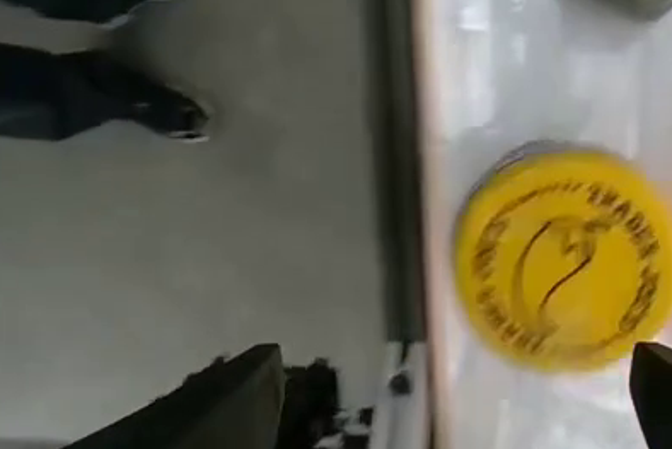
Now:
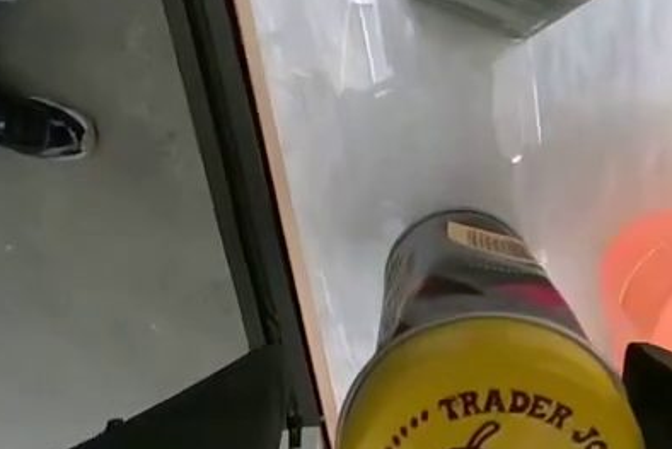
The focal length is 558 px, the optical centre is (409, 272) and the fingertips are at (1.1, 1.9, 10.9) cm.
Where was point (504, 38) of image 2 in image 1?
[633, 20]
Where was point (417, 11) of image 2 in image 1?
out of view
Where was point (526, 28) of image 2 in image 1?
[656, 11]
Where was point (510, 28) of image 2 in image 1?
[643, 6]
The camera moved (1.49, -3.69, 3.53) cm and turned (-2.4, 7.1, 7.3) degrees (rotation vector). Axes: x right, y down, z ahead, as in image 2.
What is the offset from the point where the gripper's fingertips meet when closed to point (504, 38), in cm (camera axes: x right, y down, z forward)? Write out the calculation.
In image 1: (633, 20)
Lens distortion: small
With the camera's turn undone = (633, 20) rotated by (2.4, -7.1, -7.3) degrees = (526, -20)
Parallax in y = -20 - 38 = -58 px
Pixels from centre = -20 - 272 = -292 px
Depth = (focal length × move down - pixels from centre × move ahead) / parallax = (558 × (-3.69) - (-292) × 3.53) / (-58) = (-2059.02 - (-1030.76)) / (-58) = -1028.26 / (-58) = 17.7 cm
Right of the camera = (x - centre x) × depth / focal length = (504 - 409) × 17.7 / 558 = 3.0 cm
Down from the camera = (y - centre y) × depth / focal length = (38 - 272) × 17.7 / 558 = -7.4 cm
From the fingertips = (right, down, depth) - fingertips = (3.0, -7.4, 17.7) - (1.1, 1.9, 10.9) = (1.9, -9.3, 6.8) cm
Between the fingers? no
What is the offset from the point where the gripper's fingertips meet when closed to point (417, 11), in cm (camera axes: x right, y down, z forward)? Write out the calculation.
In image 1: out of view, so can't triangulate
Depth by eye ≈ 17.4 cm
Right of the camera = (x - centre x) × depth / focal length = (417 - 409) × 17.4 / 558 = 0.2 cm
Down from the camera = (y - centre y) × depth / focal length = (11 - 272) × 17.4 / 558 = -8.1 cm
From the fingertips = (right, down, depth) - fingertips = (0.2, -8.1, 17.4) - (1.1, 1.9, 10.9) = (-0.9, -10.0, 6.5) cm
Between the fingers? no
